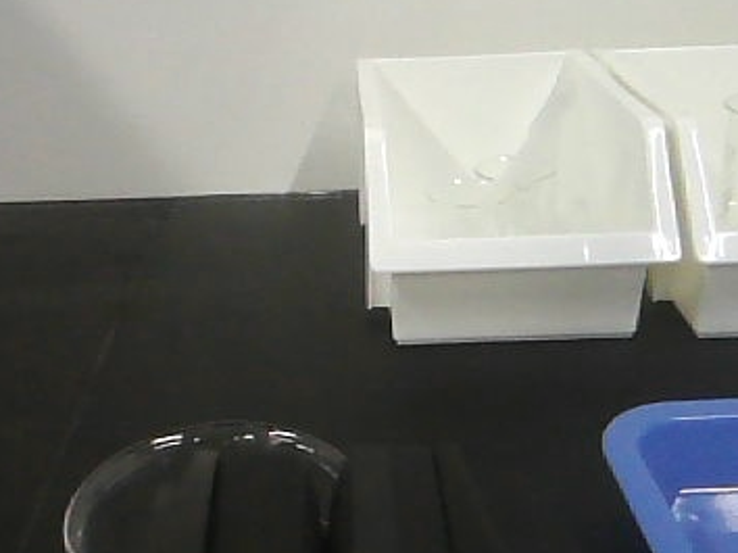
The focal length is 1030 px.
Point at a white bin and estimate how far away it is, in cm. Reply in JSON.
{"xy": [518, 190], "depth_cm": 69.1}
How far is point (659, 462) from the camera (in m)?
0.411
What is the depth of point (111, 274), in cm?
65.5
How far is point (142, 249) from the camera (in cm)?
69.1
